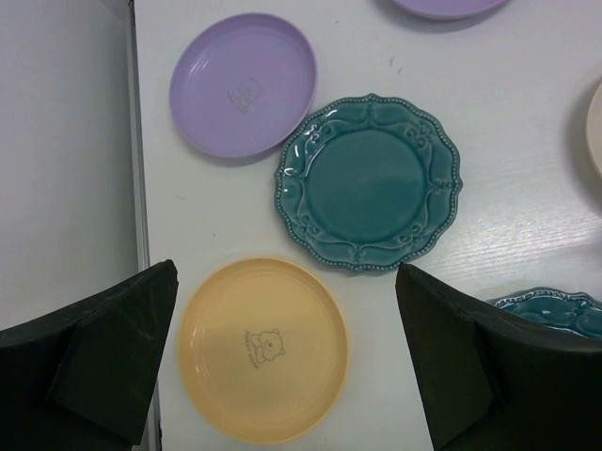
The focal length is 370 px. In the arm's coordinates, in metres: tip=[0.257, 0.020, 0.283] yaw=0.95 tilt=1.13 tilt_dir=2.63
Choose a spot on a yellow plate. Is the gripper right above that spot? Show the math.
Yellow plate: pixel (262, 348)
Spot straight below the gripper: (353, 300)
Offset right in the image: about -0.106 m
Offset up in the image: about -0.051 m
Image right, in the arm's axes = (cos(yaw), sin(yaw)) = (cos(0.95), sin(0.95)) = (0.582, 0.813)
Image up, in the arm's axes = (-sin(yaw), cos(yaw)) = (-0.813, 0.582)
Move = offset right * image right + offset up * image up = -0.106 * (0.582, 0.813) + (-0.051) * (-0.813, 0.582) = (-0.020, -0.116) m
Target = tip + move = (0.257, 0.020) + (-0.020, -0.116) = (0.237, -0.096) m
Length of the move = sqrt((-0.020)^2 + (-0.116)^2) = 0.118 m
Lined up (within 0.02 m)? 0.118 >= 0.02, so no
